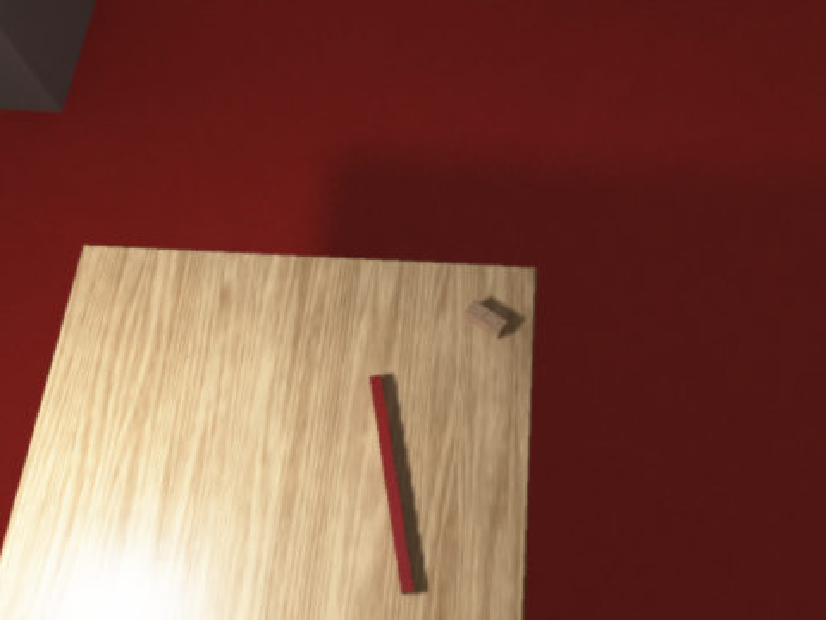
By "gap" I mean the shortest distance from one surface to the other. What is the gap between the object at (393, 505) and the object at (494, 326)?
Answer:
Approx. 13 cm
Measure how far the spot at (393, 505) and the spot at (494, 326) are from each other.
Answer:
Approx. 25 cm
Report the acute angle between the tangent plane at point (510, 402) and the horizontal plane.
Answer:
Approx. 0°
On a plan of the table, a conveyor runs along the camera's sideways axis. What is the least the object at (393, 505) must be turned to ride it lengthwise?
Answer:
Approx. 81°
